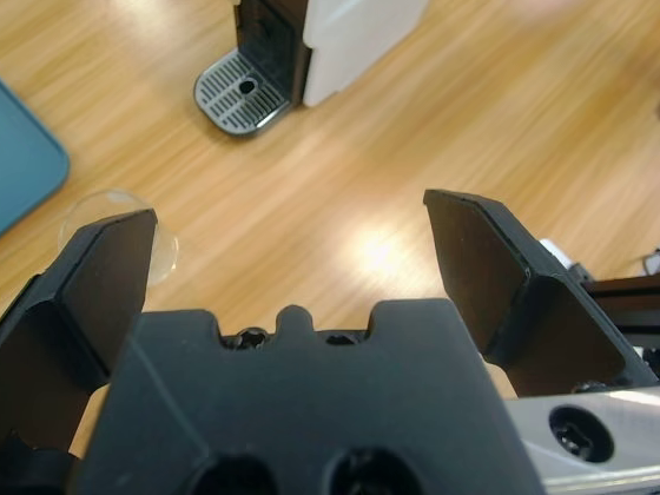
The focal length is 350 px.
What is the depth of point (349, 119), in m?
0.39
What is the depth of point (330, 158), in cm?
37.4
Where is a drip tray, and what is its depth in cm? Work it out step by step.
Location: (241, 100)
Opposite edges: (209, 68), (265, 124)
Size in the image = √((265 − 209)² + (124 − 68)²) = 79 px
Physical size ≈ 8.1 cm
Depth = focal length × physical size ÷ size in the image = 350 × 8.1 ÷ 79 = 35.9 cm
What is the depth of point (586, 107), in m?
0.42
